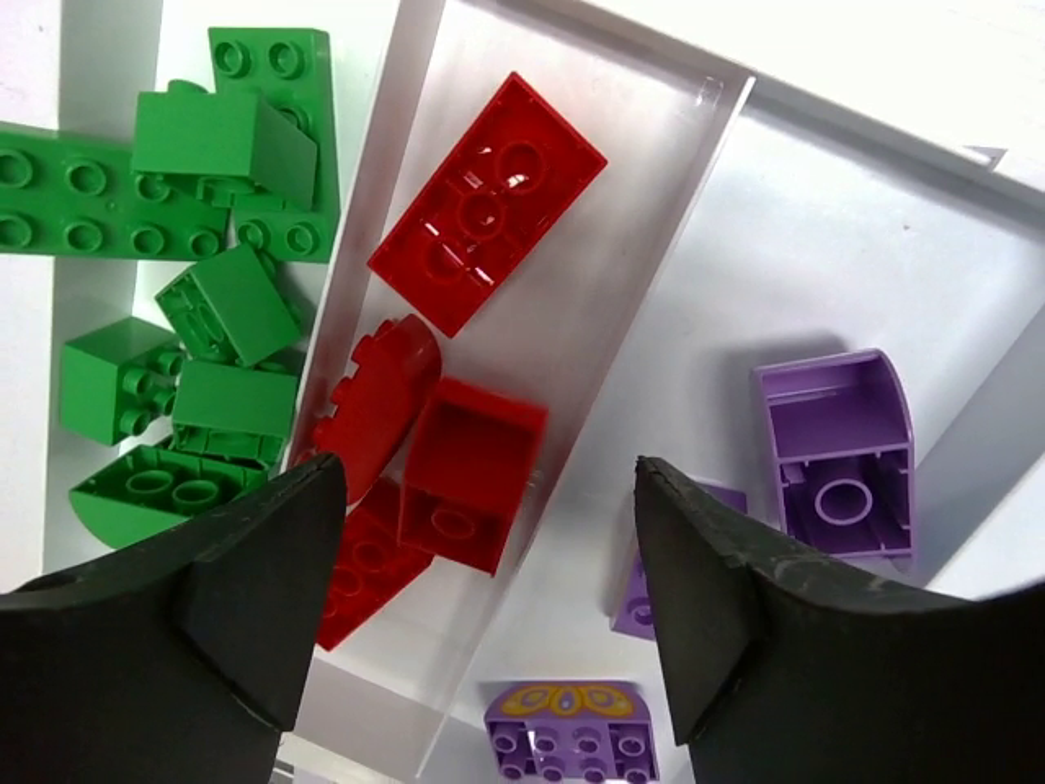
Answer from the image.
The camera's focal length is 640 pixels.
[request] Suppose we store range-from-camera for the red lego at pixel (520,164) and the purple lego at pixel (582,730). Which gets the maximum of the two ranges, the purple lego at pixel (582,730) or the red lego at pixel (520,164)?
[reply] The purple lego.
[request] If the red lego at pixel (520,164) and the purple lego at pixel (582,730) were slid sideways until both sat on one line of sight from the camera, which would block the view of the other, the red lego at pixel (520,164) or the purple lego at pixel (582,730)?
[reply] The red lego.
